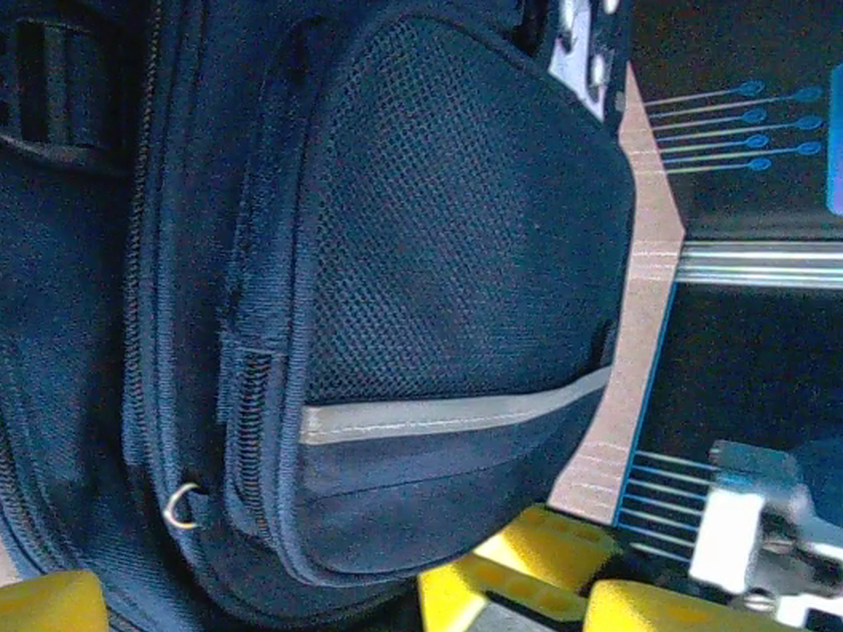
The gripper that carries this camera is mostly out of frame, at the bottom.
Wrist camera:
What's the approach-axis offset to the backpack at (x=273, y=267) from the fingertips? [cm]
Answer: 6.8
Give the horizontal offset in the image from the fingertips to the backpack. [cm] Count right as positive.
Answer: -1.6
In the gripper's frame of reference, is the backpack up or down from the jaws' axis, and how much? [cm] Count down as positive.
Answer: -3.3
